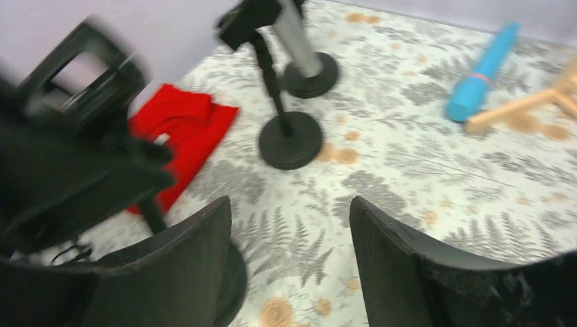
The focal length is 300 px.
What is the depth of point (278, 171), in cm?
45.4
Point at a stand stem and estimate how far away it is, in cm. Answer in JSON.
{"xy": [257, 41], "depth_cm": 32.0}
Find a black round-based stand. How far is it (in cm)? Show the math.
Location: (291, 150)
Edges: (260, 152), (321, 129)
Apparent size = √((321 − 260)² + (152 − 129)²) = 65 px
Real size ≈ 10.1 cm
Depth = focal length × real size ÷ apparent size = 300 × 10.1 ÷ 65 = 46.6 cm
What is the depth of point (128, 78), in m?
0.140
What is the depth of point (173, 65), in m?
0.650
